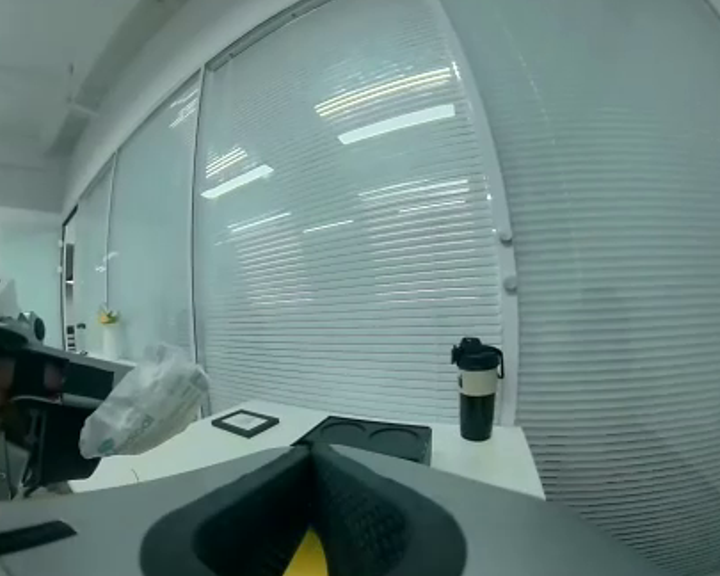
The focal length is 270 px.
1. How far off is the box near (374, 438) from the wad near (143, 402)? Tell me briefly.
Best guess: 362 mm.
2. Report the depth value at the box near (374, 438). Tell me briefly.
That's 394 mm.
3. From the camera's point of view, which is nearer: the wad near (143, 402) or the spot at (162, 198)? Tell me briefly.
The wad near (143, 402) is closest.
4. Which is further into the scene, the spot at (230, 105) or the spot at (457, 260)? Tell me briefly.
the spot at (230, 105)
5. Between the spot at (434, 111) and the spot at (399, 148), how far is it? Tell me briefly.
~141 mm
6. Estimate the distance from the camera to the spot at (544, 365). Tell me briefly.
Estimated at 541 mm.
